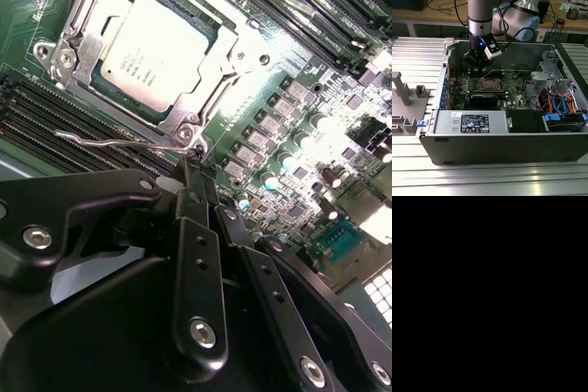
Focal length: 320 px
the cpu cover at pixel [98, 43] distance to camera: 0.146 m
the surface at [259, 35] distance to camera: 0.155 m
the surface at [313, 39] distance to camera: 0.157 m
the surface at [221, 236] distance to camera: 0.113 m
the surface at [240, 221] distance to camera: 0.127 m
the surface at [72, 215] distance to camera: 0.081 m
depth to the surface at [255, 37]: 0.154 m
